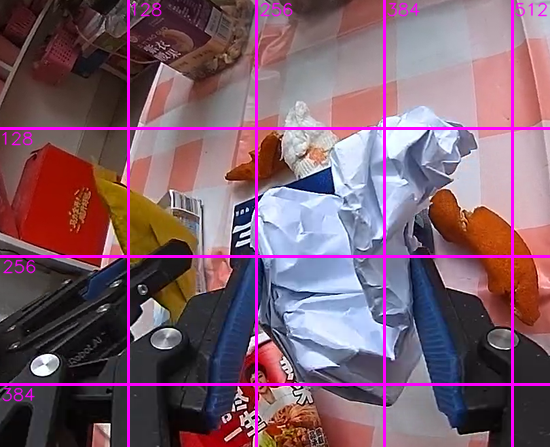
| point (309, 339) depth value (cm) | 12.1 |
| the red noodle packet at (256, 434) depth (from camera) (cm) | 21.8 |
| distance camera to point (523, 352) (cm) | 6.9 |
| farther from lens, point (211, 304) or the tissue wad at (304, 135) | tissue wad at (304, 135) |
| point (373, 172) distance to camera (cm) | 10.7 |
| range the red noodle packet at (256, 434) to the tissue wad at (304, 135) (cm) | 19.3 |
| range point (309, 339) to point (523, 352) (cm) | 6.4 |
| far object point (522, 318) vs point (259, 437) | point (259, 437) |
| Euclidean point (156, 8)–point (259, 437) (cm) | 36.0 |
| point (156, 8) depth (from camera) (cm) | 34.7 |
